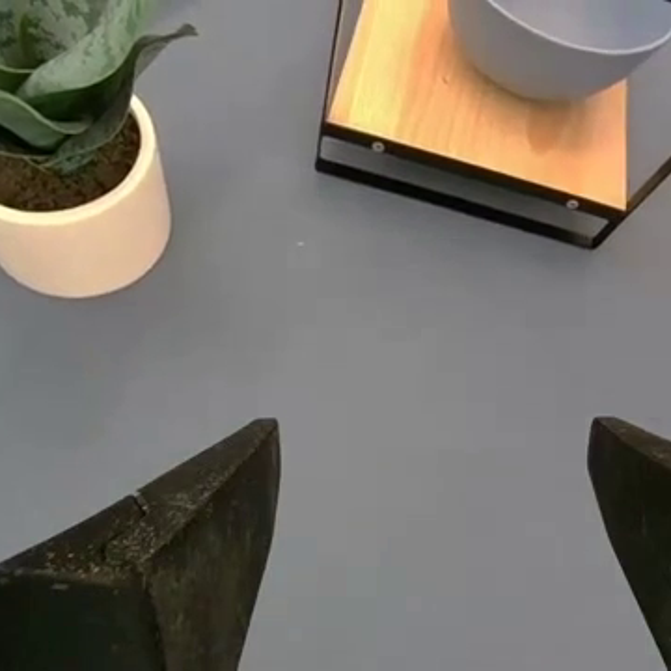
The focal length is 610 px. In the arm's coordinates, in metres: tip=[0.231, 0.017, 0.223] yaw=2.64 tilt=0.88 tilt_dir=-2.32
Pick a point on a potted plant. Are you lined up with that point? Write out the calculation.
Potted plant: pixel (13, 71)
Where the gripper would land if it went straight down: (280, 585)
Offset right in the image: about -0.121 m
Offset up in the image: about 0.139 m
Image right, in the arm's axes = (cos(yaw), sin(yaw)) = (cos(2.64), sin(2.64)) = (-0.877, 0.481)
Image up, in the arm's axes = (-sin(yaw), cos(yaw)) = (-0.481, -0.877)
Move = offset right * image right + offset up * image up = -0.121 * (-0.877, 0.481) + 0.139 * (-0.481, -0.877) = (0.039, -0.180) m
Target = tip + move = (0.231, 0.017) + (0.039, -0.180) = (0.270, -0.163) m
Length of the move = sqrt(0.039^2 + (-0.180)^2) = 0.184 m
Lined up (within 0.02 m)? 0.184 >= 0.02, so no
